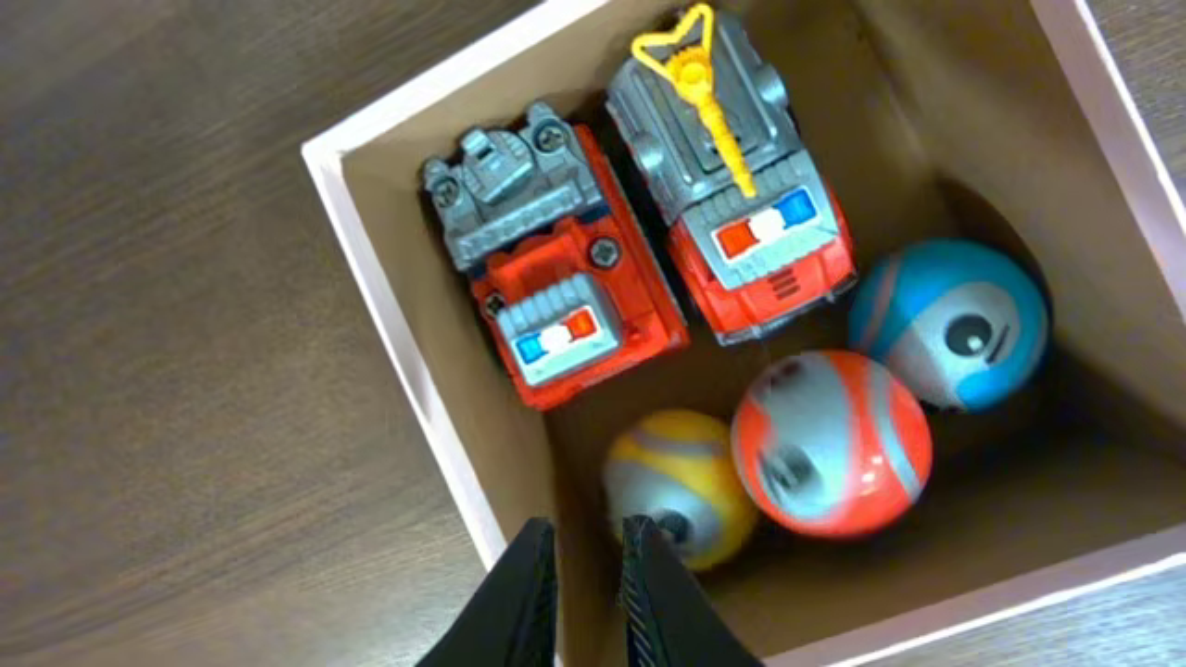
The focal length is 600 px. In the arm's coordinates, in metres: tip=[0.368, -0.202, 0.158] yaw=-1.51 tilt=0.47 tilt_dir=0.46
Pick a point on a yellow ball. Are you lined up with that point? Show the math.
Yellow ball: at (675, 486)
Spot straight below the gripper: (659, 422)
Error right in the picture ≈ 0.007 m
Error up in the picture ≈ -0.020 m
Picture right, in the arm's axes = (cos(yaw), sin(yaw)) = (cos(-1.51), sin(-1.51)) = (0.061, -0.998)
Picture up, in the arm's axes = (-sin(yaw), cos(yaw)) = (0.998, 0.061)
Move = error right × picture right + error up × picture up = 0.007 × (0.061, -0.998) + (-0.020) × (0.998, 0.061) = (-0.020, -0.008) m
Goal = tip + move = (0.368, -0.202) + (-0.020, -0.008) = (0.348, -0.210) m
Distance to move = √((-0.020)² + (-0.008)²) = 0.022 m
Lined up (within 0.02 m)? 0.022 ≥ 0.02, so no
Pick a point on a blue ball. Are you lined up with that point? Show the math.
Blue ball: at (957, 325)
Spot straight below the gripper: (659, 422)
Error right in the picture ≈ 0.094 m
Error up in the picture ≈ 0.035 m
Picture right, in the arm's axes = (cos(yaw), sin(yaw)) = (cos(-1.51), sin(-1.51)) = (0.061, -0.998)
Picture up, in the arm's axes = (-sin(yaw), cos(yaw)) = (0.998, 0.061)
Move = error right × picture right + error up × picture up = 0.094 × (0.061, -0.998) + 0.035 × (0.998, 0.061) = (0.041, -0.092) m
Goal = tip + move = (0.368, -0.202) + (0.041, -0.092) = (0.409, -0.294) m
Distance to move = √(0.041² + (-0.092)²) = 0.101 m
Lined up (within 0.02 m)? 0.101 ≥ 0.02, so no
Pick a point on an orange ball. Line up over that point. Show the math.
Orange ball: at (829, 445)
Spot straight below the gripper: (659, 422)
Error right in the picture ≈ 0.053 m
Error up in the picture ≈ -0.001 m
Picture right, in the arm's axes = (cos(yaw), sin(yaw)) = (cos(-1.51), sin(-1.51)) = (0.061, -0.998)
Picture up, in the arm's axes = (-sin(yaw), cos(yaw)) = (0.998, 0.061)
Move = error right × picture right + error up × picture up = 0.053 × (0.061, -0.998) + (-0.001) × (0.998, 0.061) = (0.002, -0.053) m
Goal = tip + move = (0.368, -0.202) + (0.002, -0.053) = (0.370, -0.255) m
Distance to move = √(0.002² + (-0.053)²) = 0.053 m
Lined up to begin with (within 0.02 m)? 0.053 ≥ 0.02, so no
